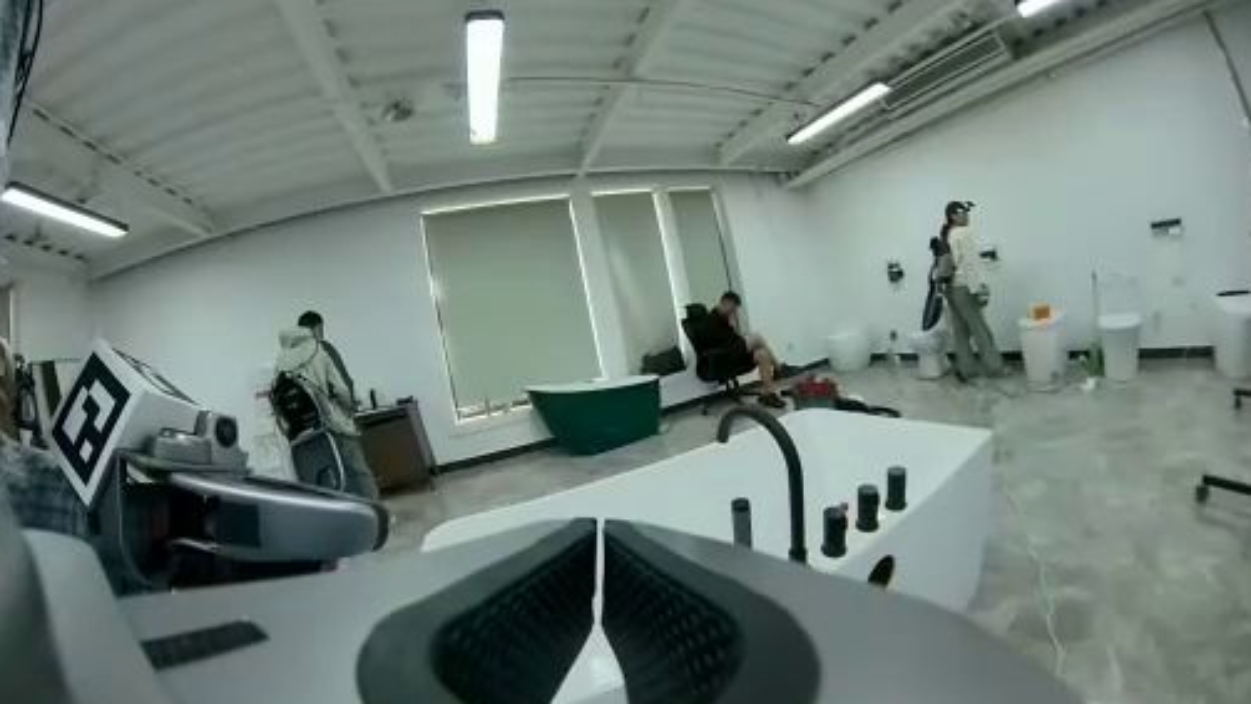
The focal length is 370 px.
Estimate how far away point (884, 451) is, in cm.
105.8
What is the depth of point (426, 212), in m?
3.492
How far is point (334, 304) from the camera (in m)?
3.171
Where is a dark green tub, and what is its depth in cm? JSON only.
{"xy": [593, 409], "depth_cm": 318.3}
